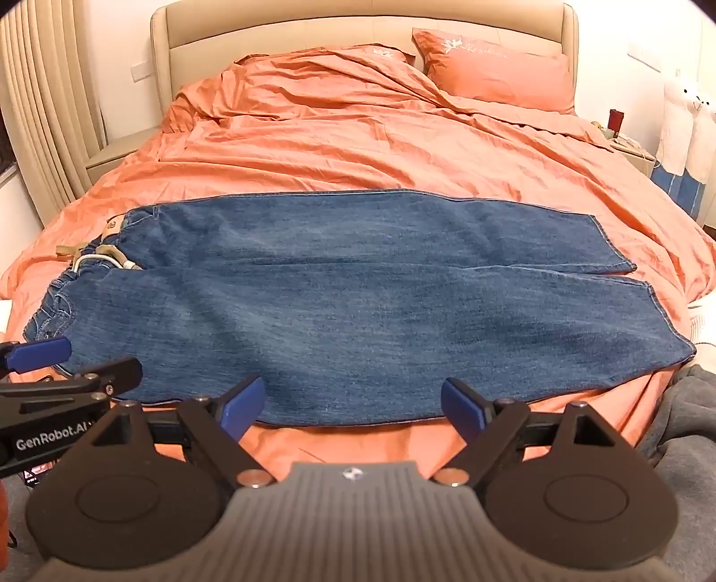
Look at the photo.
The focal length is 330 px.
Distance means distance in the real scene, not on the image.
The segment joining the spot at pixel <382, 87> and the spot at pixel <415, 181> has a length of 22.7 inches.
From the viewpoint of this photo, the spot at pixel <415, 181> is 21.9 inches away.
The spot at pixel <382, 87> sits 35.2 inches from the camera.
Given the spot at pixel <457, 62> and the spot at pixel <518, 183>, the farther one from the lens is the spot at pixel <457, 62>.
